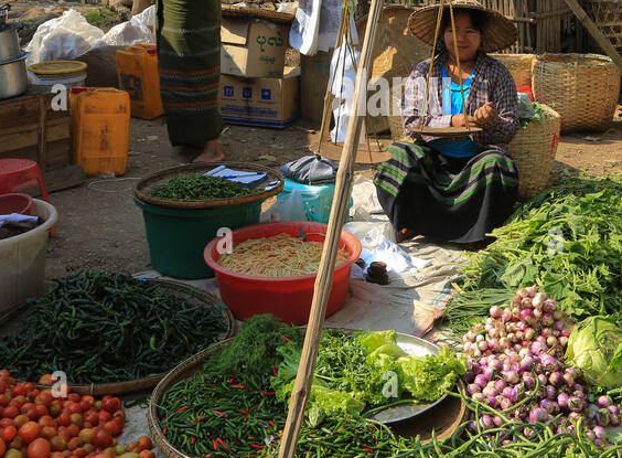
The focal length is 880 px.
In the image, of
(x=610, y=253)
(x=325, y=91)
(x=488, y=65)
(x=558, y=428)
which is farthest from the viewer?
(x=325, y=91)

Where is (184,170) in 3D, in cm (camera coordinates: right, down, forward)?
(-69, -33, 493)

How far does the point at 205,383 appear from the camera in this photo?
3268mm

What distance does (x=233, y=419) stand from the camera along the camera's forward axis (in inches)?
120

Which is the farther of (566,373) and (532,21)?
(532,21)

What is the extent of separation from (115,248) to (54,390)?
1.83 meters

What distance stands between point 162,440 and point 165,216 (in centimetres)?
164

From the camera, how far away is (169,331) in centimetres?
369

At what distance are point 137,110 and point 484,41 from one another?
3.62 meters

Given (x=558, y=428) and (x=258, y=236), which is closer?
(x=558, y=428)

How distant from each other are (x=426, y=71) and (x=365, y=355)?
7.01ft

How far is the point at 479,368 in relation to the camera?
3305 millimetres

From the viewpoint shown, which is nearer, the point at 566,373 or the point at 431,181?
the point at 566,373

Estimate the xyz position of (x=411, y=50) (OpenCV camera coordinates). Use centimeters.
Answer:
(79, -140, 681)

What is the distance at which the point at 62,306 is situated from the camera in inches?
148

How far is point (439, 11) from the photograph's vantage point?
4.82 m

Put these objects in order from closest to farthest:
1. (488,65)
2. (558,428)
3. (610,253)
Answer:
(558,428) < (610,253) < (488,65)

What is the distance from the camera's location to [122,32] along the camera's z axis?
7.69 meters

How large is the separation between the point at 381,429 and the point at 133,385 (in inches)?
39.6

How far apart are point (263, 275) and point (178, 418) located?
3.01ft

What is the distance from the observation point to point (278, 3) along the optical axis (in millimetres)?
7994

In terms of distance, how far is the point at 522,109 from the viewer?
5126 mm

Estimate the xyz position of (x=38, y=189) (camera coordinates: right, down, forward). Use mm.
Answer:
(-1537, -237, 5182)
